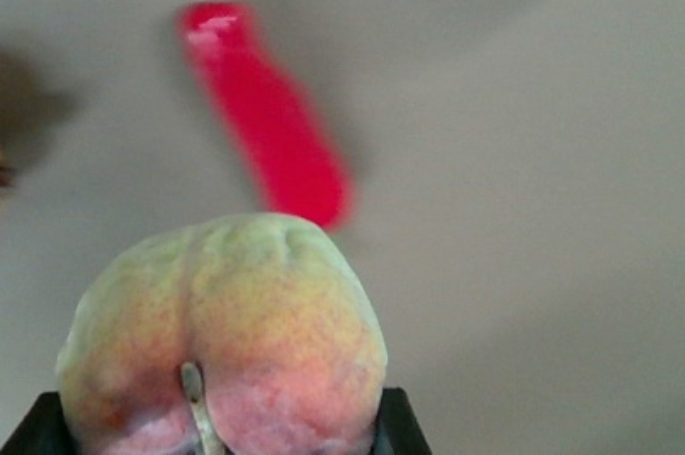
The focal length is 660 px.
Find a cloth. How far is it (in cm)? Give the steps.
Location: (271, 114)
Endpoints: (204, 2), (331, 229)
Apparent size = sqrt((331 - 204)^2 + (229 - 2)^2) = 260 px
Actual size ≈ 12.1 cm
Depth = focal length * actual size / apparent size = 660 * 12.1 / 260 = 30.7 cm
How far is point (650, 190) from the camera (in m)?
0.352
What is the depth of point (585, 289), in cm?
38.9
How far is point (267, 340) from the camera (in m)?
0.133
